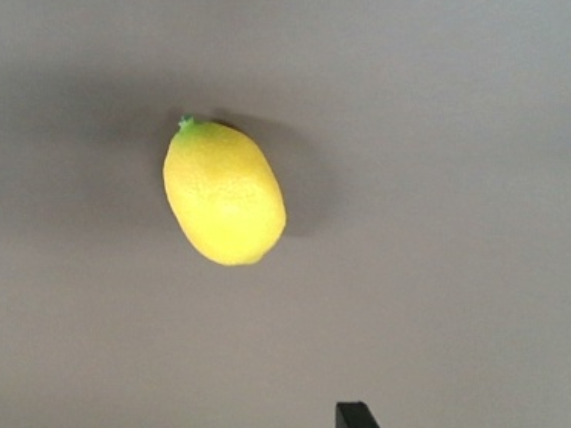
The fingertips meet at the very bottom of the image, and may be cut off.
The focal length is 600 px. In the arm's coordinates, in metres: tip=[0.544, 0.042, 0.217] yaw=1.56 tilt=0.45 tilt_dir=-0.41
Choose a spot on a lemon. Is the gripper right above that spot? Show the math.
Lemon: at (220, 181)
Going straight down, the gripper lands at: (247, 112)
Error right in the picture: about -0.009 m
Error up in the picture: about -0.018 m
Picture right, in the arm's axes = (cos(yaw), sin(yaw)) = (cos(1.56), sin(1.56)) = (0.011, 1.000)
Picture up, in the arm's axes = (-sin(yaw), cos(yaw)) = (-1.000, 0.011)
Move = error right * picture right + error up * picture up = -0.009 * (0.011, 1.000) + (-0.018) * (-1.000, 0.011) = (0.018, -0.009) m
New position = tip + move = (0.544, 0.042) + (0.018, -0.009) = (0.562, 0.033) m
Length of the move = sqrt(0.018^2 + (-0.009)^2) = 0.02012 m
Lined up (within 0.02 m)? 0.02012 >= 0.02, so no
